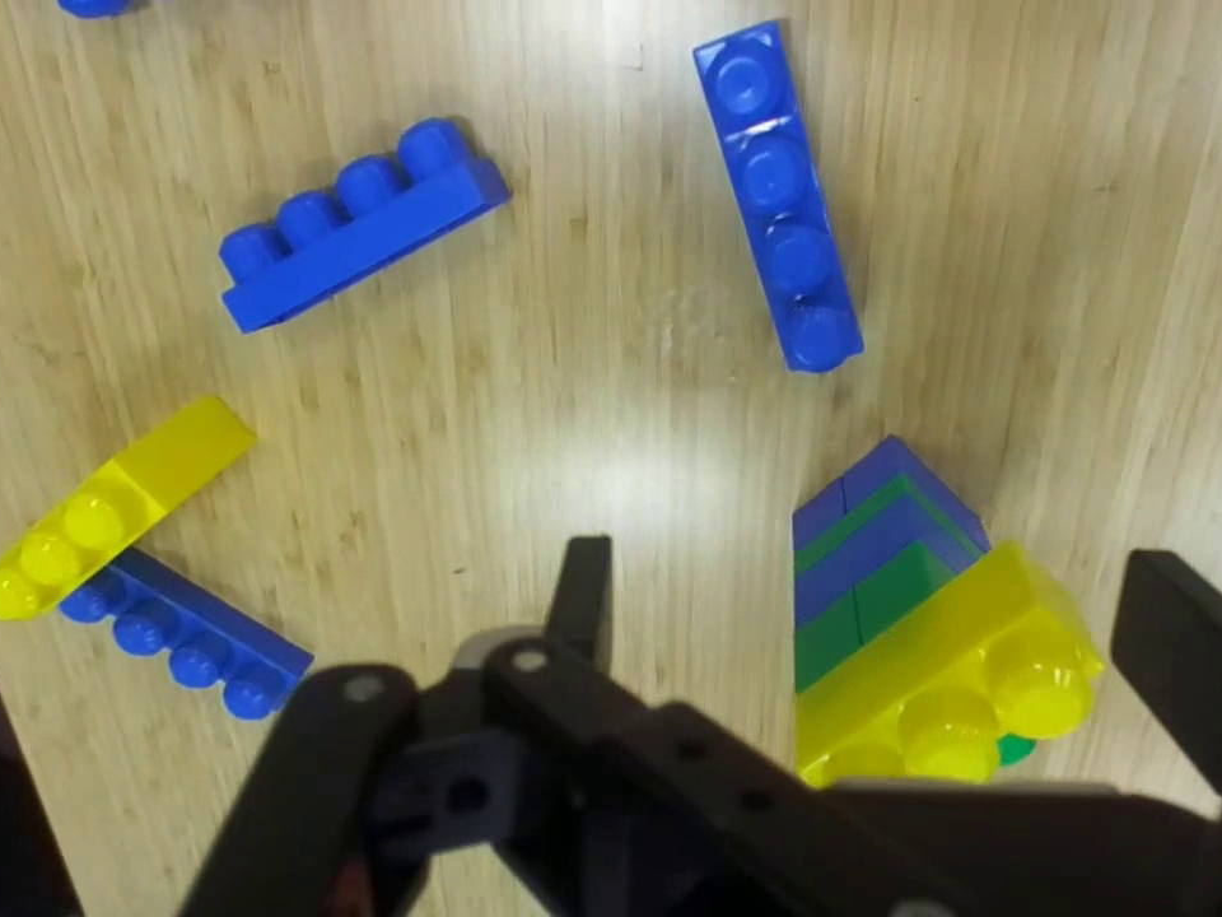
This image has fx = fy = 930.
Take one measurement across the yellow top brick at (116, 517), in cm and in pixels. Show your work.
Real size ≈ 3.0 cm
Edge pixels: (86, 481), (134, 539)
Size in the image = sqrt((134 - 86)^2 + (539 - 481)^2) = 75 px
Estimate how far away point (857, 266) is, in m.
0.394
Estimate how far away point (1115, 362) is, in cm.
40.1
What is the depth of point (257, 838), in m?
0.084
